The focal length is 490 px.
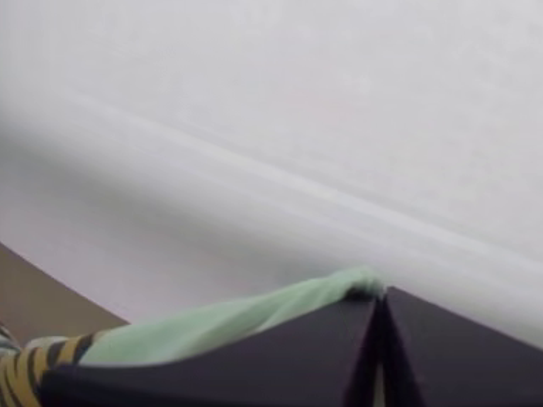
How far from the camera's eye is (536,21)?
1.195 feet

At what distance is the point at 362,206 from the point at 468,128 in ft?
0.447

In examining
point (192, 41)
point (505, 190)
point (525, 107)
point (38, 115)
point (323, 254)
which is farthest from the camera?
point (38, 115)

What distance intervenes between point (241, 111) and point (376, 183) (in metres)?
0.157

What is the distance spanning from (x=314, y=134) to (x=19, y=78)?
411mm

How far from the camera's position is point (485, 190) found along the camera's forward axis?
450mm

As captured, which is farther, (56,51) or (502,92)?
(56,51)

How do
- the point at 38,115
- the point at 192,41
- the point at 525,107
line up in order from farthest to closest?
the point at 38,115, the point at 192,41, the point at 525,107

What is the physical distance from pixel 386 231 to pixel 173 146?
252 millimetres

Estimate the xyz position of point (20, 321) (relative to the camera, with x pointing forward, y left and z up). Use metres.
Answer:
(0.528, 0.313, -0.143)

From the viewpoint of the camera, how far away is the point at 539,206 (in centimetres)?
43.8

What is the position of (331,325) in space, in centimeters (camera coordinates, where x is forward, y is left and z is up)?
(7.7, -0.9, -2.0)

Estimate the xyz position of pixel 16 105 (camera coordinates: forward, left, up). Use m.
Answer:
(0.597, 0.359, 0.124)

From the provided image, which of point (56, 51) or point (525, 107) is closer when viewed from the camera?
point (525, 107)

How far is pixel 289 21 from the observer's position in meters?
0.441

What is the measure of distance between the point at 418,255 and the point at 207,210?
0.794 ft

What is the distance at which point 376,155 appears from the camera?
1.545ft

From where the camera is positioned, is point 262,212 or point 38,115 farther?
point 38,115

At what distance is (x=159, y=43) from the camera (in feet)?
1.624

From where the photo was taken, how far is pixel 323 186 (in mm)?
503

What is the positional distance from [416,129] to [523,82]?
11.3cm

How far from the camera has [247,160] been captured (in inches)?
20.41

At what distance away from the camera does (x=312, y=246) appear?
537 millimetres
